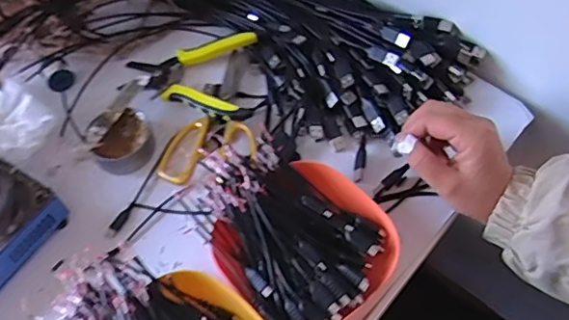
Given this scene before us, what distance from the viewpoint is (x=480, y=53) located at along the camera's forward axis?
0.567m

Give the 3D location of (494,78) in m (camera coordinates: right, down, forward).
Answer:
(0.216, -0.084, 0.577)

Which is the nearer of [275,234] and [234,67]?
[275,234]

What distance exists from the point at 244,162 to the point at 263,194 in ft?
0.131

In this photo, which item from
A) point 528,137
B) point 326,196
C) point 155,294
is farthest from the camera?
point 528,137

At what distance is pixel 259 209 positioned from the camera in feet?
1.517

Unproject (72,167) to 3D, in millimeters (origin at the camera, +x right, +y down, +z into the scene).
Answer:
(-212, 7, 559)

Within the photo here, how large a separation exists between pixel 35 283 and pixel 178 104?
0.216m

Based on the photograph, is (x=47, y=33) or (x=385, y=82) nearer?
(x=385, y=82)

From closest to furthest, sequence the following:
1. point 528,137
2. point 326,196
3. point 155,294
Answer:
1. point 155,294
2. point 326,196
3. point 528,137

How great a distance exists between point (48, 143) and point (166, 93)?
12.8 cm

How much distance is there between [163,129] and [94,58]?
0.385ft

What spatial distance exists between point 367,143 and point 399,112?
0.043m

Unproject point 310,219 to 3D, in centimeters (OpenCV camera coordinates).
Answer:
(2.1, 5.0, 47.0)

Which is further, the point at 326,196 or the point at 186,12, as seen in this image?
the point at 186,12

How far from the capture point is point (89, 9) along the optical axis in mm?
618

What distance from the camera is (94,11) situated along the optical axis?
2.108 feet

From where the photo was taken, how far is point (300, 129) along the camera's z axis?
21.74 inches

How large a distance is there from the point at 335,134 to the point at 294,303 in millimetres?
181

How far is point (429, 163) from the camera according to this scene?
0.463 metres

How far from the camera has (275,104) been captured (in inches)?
22.32

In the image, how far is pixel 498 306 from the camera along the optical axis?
94.3 cm

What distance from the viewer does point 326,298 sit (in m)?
0.437
